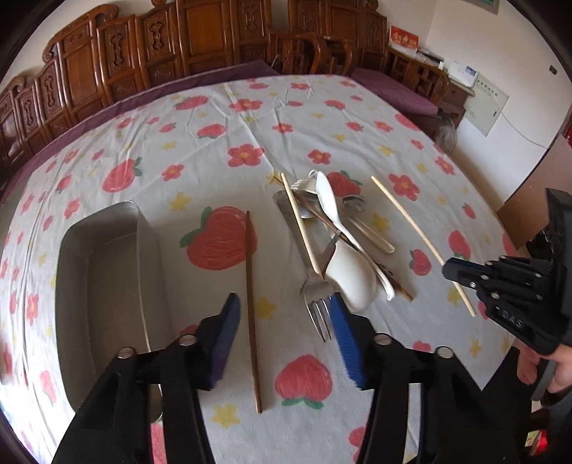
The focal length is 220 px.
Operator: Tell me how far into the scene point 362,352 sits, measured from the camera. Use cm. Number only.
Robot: 7
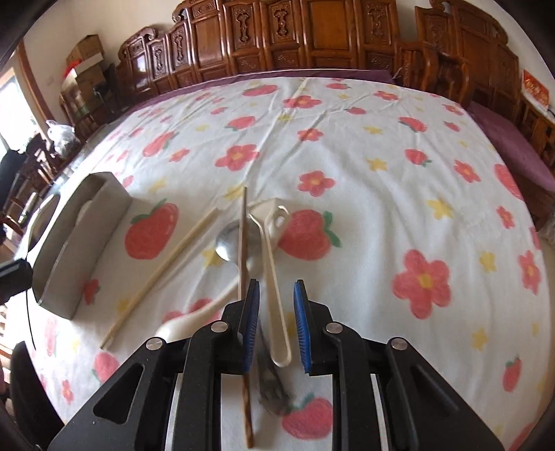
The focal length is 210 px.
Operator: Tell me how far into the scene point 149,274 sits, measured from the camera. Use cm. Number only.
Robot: 18
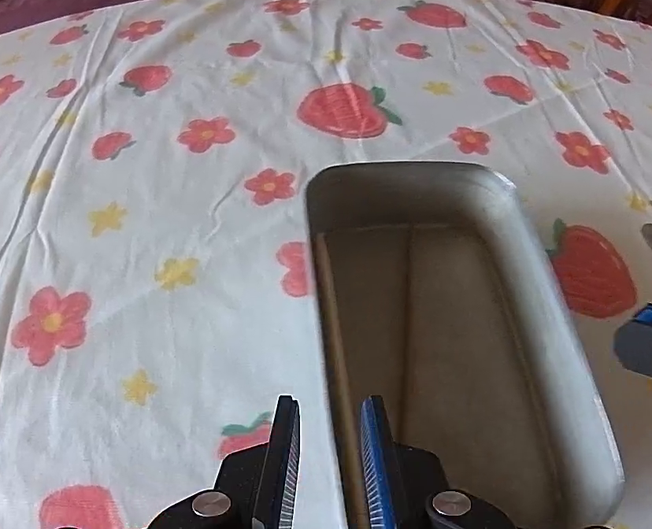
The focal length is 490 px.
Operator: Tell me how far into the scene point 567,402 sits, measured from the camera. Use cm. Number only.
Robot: 21
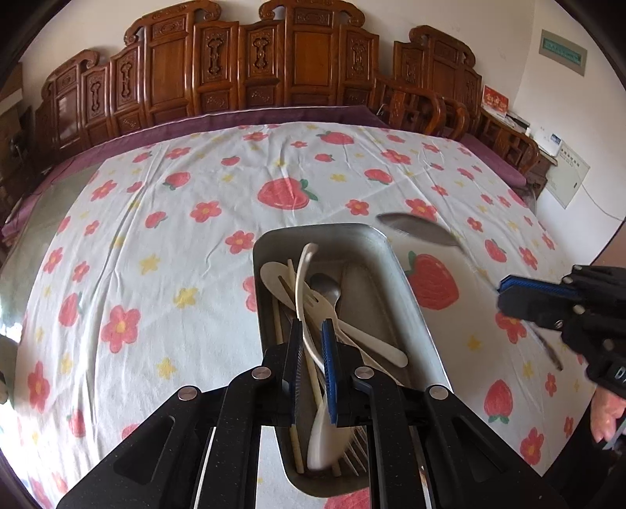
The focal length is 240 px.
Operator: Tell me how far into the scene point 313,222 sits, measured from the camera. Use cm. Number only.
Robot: 30
